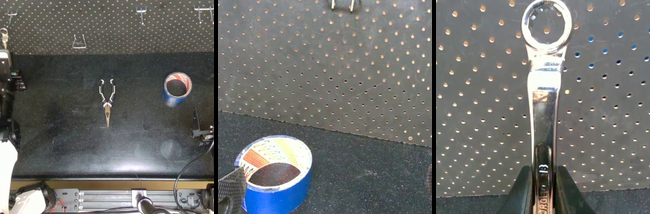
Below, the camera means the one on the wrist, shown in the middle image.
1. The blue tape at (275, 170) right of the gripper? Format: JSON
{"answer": false}
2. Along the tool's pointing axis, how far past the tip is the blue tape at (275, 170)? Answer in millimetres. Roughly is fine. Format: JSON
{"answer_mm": 132}
